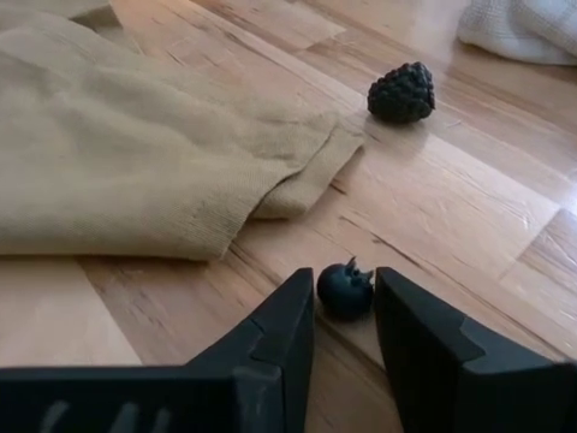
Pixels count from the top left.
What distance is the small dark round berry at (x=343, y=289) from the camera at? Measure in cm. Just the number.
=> 10.3
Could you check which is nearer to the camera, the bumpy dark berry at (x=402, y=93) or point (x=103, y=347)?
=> point (x=103, y=347)
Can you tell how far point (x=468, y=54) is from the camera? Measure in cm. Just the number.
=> 19.9
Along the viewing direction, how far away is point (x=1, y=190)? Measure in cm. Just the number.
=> 13.4
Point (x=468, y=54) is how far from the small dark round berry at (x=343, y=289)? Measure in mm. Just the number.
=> 163
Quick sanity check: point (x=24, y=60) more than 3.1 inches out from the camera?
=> yes
